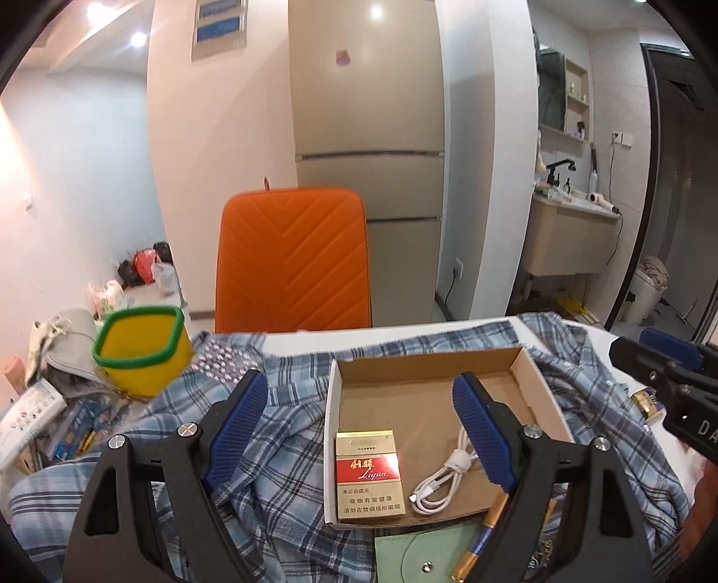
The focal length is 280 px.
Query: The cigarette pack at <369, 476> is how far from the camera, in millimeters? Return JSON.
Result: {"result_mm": 203}
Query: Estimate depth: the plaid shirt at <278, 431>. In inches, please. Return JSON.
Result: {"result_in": 9.9}
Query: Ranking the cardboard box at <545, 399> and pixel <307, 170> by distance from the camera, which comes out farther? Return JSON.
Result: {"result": "pixel <307, 170>"}
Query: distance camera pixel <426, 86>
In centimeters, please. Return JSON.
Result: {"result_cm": 70.1}
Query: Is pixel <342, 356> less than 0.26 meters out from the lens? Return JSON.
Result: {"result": false}
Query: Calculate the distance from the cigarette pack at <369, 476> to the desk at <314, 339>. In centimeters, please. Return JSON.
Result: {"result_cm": 23.5}
